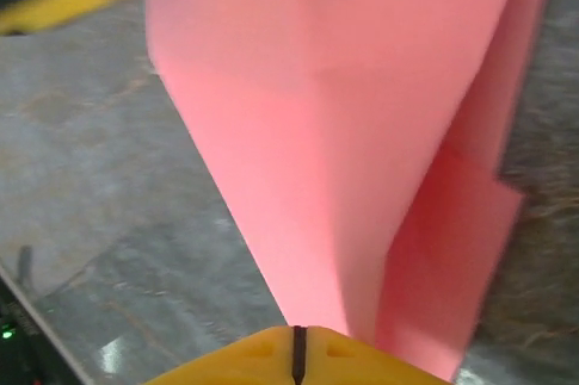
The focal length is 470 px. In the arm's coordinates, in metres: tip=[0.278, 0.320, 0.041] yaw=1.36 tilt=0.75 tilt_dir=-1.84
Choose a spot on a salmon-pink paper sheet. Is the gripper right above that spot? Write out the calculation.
Salmon-pink paper sheet: pixel (339, 57)
Where the gripper would land: (358, 306)
Offset right in the image ~ -0.010 m
Offset up in the image ~ 0.054 m
Image right, in the arm's axes = (cos(yaw), sin(yaw)) = (cos(1.36), sin(1.36)) = (0.209, 0.978)
Image up, in the arm's axes = (-sin(yaw), cos(yaw)) = (-0.978, 0.209)
Move = offset right * image right + offset up * image up = -0.010 * (0.209, 0.978) + 0.054 * (-0.978, 0.209) = (-0.055, 0.002) m
New position = tip + move = (0.278, 0.320) + (-0.055, 0.002) = (0.223, 0.322) m
Distance to move = sqrt((-0.055)**2 + 0.002**2) = 0.055 m
Lined up (within 0.02 m)? 0.055 >= 0.02, so no
